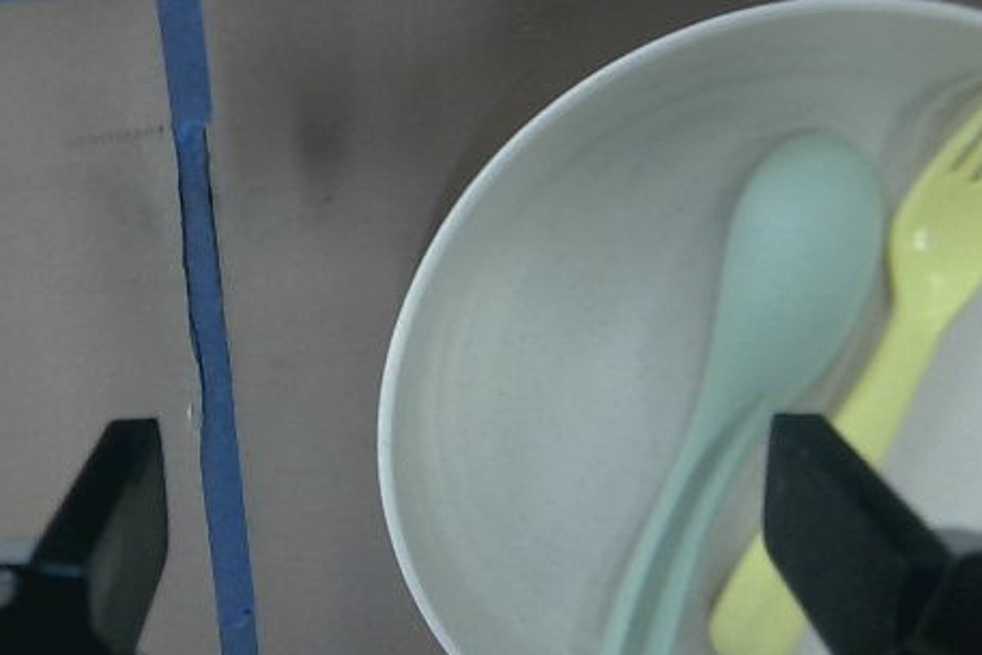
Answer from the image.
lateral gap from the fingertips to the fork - Right 11.2 cm.
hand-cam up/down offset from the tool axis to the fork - Up 2.2 cm.
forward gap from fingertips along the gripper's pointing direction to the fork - 7.1 cm.
